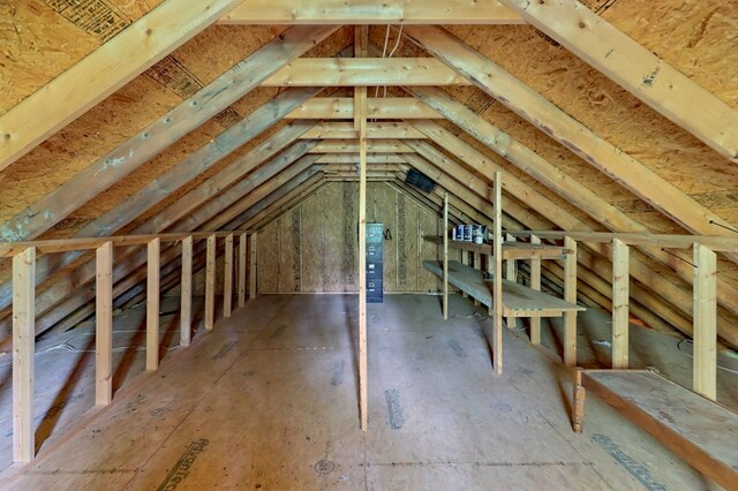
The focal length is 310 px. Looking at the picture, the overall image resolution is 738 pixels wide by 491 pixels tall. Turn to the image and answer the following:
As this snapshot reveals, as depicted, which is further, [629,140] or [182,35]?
[629,140]

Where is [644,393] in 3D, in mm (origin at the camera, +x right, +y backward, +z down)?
(1425, -1625, 768)

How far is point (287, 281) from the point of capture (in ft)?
20.4

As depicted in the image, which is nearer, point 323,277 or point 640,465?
point 640,465

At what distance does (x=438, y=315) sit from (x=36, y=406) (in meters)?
4.09

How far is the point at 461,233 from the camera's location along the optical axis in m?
4.09

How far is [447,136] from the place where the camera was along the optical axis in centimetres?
297

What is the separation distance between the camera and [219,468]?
5.26ft

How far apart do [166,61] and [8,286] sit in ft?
6.26

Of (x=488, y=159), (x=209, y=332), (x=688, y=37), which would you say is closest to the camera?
(x=688, y=37)

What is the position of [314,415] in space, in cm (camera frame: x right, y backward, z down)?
(-36, -206, 112)

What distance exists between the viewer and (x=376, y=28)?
2059 millimetres

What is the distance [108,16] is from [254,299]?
16.3 feet

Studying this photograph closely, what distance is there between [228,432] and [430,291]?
4.80 m

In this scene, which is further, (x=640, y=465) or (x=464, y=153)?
(x=464, y=153)

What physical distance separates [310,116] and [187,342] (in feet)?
8.72

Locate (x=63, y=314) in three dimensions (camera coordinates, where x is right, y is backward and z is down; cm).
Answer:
(-312, -321, 70)

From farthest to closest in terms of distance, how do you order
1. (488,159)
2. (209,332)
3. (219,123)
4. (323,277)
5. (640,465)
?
(323,277) → (209,332) → (488,159) → (219,123) → (640,465)

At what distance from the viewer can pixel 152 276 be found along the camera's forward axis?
104 inches

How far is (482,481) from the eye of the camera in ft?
4.99

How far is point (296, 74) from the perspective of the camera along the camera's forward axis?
2039mm

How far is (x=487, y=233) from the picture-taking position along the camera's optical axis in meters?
3.79

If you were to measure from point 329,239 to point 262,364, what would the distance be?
3549 millimetres
